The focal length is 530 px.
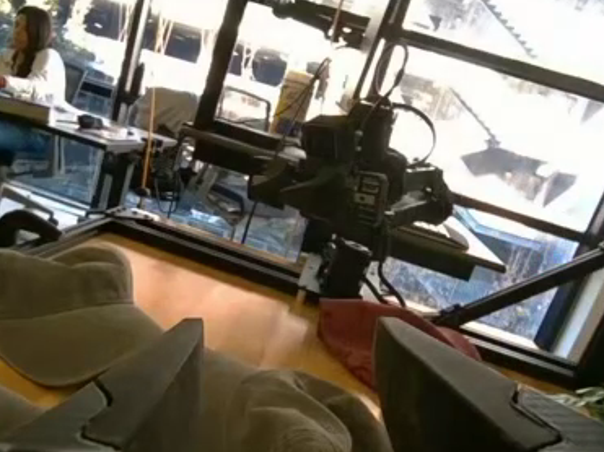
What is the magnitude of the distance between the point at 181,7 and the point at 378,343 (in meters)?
3.848

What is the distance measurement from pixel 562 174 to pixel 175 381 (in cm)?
404.7

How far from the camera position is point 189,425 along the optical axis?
0.084m

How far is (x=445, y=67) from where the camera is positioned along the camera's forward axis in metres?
3.709

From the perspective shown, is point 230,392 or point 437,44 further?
point 437,44

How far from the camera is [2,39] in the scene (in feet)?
11.774

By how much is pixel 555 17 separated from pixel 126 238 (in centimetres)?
363.0

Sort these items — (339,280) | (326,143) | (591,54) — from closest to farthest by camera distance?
(326,143) < (339,280) < (591,54)

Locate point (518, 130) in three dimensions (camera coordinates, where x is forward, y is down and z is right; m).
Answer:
(3.702, -0.629, 1.430)

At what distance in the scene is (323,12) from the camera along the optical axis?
1435mm

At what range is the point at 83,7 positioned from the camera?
3554mm

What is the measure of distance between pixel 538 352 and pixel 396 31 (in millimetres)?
3267

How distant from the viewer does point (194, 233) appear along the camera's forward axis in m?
0.884

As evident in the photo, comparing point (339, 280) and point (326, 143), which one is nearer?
point (326, 143)

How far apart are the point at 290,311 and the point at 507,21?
3512mm

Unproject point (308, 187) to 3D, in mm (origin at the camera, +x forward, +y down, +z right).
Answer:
(608, -43, 6)

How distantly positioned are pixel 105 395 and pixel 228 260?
2.436 ft

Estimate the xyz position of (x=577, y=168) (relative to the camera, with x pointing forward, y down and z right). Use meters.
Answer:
(3.692, -0.375, 1.804)

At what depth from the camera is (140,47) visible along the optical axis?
11.741 feet

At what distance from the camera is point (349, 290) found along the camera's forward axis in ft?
2.544

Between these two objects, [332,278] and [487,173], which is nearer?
[332,278]

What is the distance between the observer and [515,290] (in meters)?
0.759

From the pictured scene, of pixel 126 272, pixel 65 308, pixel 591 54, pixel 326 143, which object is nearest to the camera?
pixel 65 308
